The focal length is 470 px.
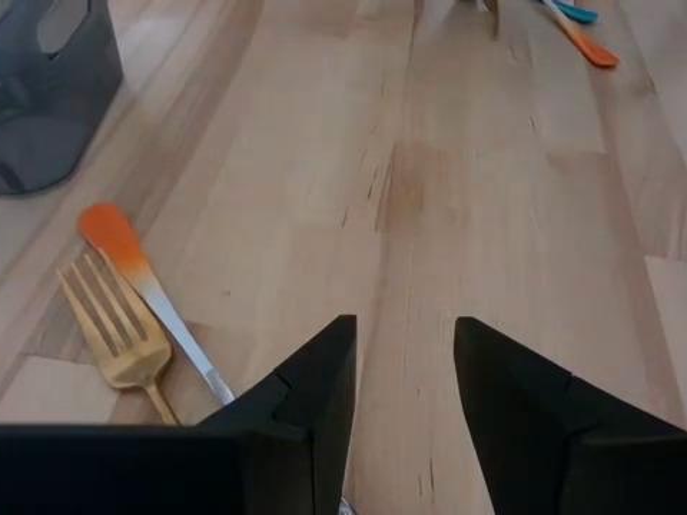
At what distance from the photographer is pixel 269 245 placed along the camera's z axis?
0.752 feet

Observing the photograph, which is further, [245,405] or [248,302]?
[248,302]

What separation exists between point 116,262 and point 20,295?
4.1 centimetres

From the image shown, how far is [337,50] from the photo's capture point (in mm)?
332

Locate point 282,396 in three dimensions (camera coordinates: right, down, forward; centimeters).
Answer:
(-0.9, 2.0, 6.7)

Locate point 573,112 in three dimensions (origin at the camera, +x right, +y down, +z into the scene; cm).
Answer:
(15.6, -9.8, 30.4)

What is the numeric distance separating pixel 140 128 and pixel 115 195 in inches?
2.10

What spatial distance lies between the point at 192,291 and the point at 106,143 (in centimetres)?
11.5

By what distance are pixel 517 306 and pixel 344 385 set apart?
0.15 meters

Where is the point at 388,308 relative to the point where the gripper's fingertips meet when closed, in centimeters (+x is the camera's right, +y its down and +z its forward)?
(0.4, 0.3, 10.3)

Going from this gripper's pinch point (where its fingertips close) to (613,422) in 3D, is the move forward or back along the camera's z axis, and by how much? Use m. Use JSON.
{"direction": "back", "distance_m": 0.051}

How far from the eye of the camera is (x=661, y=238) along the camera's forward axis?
9.56 inches

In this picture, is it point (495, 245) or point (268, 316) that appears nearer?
point (268, 316)

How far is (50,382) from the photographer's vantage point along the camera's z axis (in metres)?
0.19

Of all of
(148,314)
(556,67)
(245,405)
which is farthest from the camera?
(556,67)

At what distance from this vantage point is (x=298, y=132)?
27.9 cm

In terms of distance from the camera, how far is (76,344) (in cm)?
19.6

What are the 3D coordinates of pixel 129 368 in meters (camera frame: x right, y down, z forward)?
(-0.085, 0.044, 0.189)

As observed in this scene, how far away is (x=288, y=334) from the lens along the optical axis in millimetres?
202

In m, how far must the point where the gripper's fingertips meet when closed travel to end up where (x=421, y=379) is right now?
0.09

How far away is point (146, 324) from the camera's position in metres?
0.20

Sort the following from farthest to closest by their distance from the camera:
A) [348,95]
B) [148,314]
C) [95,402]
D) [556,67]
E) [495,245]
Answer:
[556,67], [348,95], [495,245], [148,314], [95,402]

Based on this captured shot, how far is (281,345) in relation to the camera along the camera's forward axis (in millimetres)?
199

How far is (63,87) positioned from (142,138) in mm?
45

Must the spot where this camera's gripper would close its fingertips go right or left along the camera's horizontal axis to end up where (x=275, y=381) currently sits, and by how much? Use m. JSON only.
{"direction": "left", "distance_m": 0.027}

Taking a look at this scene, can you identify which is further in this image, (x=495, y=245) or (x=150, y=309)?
(x=495, y=245)
